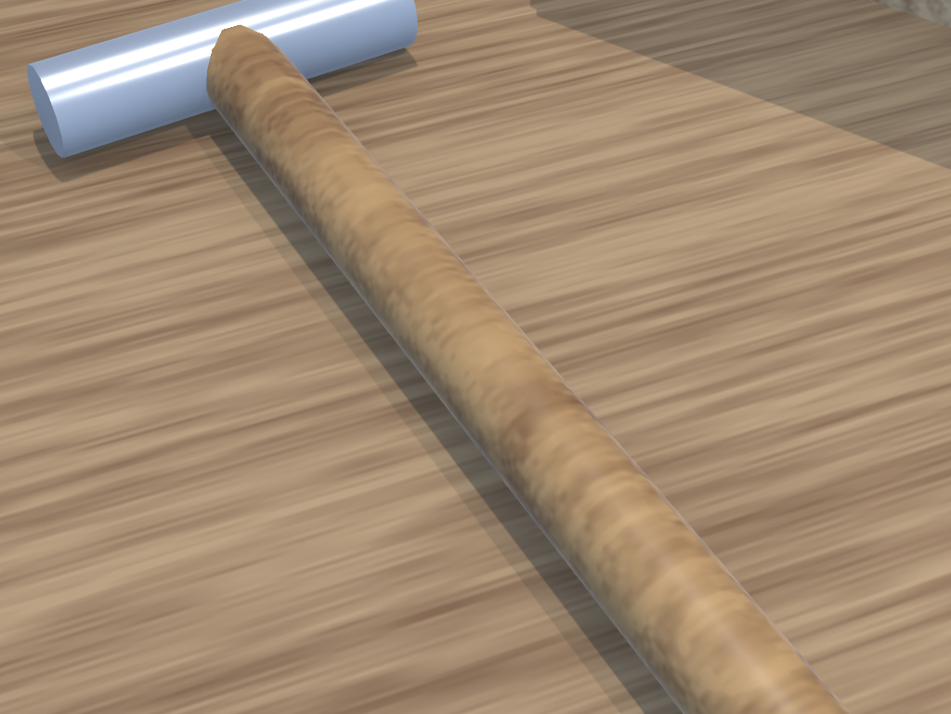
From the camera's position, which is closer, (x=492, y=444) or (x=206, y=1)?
(x=492, y=444)

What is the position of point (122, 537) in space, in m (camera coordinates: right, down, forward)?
(-0.078, 0.040, 0.353)

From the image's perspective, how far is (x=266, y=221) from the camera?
42.9 centimetres

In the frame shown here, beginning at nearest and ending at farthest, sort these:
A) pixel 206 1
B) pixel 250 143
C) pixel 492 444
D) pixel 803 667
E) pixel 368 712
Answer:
1. pixel 803 667
2. pixel 368 712
3. pixel 492 444
4. pixel 250 143
5. pixel 206 1

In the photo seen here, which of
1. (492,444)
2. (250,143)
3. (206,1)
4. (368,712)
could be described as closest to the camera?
(368,712)

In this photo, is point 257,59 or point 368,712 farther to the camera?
point 257,59

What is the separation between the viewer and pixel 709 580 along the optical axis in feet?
1.02

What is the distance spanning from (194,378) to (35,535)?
0.185 feet

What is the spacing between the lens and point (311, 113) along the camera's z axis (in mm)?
421

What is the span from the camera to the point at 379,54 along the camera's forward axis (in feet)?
1.57

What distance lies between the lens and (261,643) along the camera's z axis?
33.3cm

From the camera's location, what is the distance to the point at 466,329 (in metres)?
0.36

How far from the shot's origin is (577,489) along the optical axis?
33.1 cm

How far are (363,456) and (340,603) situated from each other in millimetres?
42

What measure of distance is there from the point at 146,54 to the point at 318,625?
18.4cm

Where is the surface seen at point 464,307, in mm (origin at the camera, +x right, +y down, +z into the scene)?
(-2, -11, 368)

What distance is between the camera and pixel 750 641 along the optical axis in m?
0.30

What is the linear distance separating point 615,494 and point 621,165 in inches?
5.68

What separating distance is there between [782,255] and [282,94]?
0.457ft

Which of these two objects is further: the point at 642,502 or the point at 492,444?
the point at 492,444

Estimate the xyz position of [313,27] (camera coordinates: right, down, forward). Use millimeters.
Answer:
(-46, -94, 458)

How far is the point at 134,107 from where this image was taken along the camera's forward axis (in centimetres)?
44.0
